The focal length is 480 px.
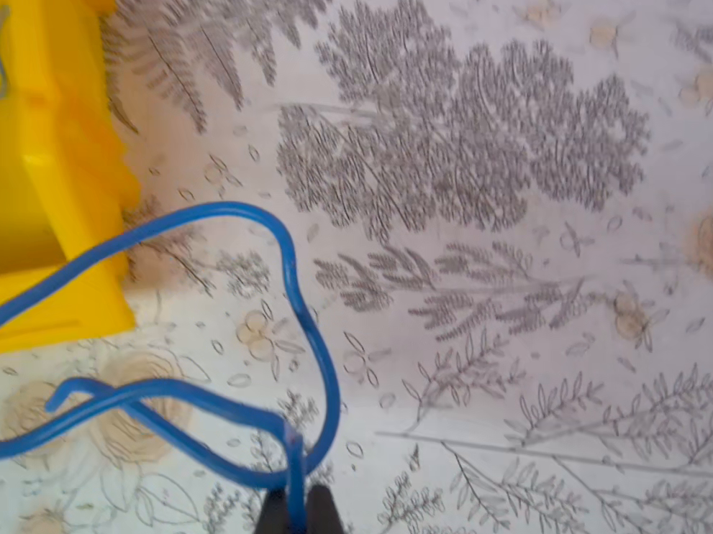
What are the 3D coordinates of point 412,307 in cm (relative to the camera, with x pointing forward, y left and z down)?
(19.7, -2.1, 1.4)

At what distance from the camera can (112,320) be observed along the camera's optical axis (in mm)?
155

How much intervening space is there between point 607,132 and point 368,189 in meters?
0.10

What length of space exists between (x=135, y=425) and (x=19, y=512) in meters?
0.05

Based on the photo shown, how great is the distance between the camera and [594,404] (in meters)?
0.20

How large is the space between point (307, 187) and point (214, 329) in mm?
67

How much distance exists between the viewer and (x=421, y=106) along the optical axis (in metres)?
0.21

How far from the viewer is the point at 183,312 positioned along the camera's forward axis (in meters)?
0.19

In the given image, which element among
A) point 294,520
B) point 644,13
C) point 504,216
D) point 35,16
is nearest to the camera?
point 294,520

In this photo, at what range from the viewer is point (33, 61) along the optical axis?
12.3 centimetres

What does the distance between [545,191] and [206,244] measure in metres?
0.14

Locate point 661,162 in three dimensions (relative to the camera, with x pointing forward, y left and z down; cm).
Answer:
(21.4, -12.4, -4.1)

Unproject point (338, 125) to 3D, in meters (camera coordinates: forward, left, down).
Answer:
(0.208, 0.009, -0.058)

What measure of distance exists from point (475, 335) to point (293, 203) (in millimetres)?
88

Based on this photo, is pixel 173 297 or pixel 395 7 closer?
pixel 173 297

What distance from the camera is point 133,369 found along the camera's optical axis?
185mm

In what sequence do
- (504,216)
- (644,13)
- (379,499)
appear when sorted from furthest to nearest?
(644,13) → (504,216) → (379,499)

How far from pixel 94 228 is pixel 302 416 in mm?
99

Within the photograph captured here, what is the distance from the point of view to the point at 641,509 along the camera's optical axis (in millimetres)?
190

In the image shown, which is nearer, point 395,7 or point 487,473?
point 487,473

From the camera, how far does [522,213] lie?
0.21 metres

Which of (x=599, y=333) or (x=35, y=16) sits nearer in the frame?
(x=35, y=16)

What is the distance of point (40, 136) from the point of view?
0.393 ft
